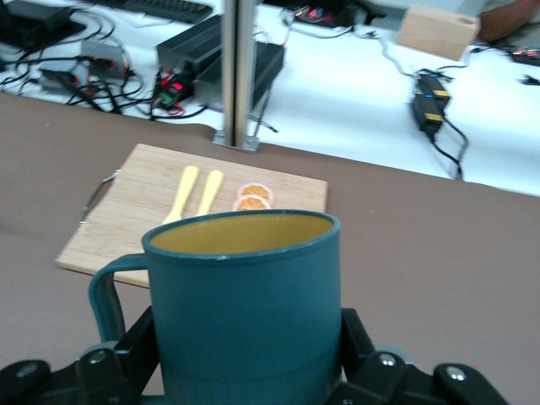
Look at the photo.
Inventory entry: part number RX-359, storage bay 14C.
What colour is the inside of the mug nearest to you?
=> The inside of the mug is yellow.
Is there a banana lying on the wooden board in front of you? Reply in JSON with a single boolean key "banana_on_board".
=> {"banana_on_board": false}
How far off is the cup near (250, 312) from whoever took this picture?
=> About 10.3cm.
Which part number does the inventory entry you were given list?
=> RX-359
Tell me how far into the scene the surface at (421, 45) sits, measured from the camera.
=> About 97.4cm.
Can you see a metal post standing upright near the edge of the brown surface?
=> Yes, there is.
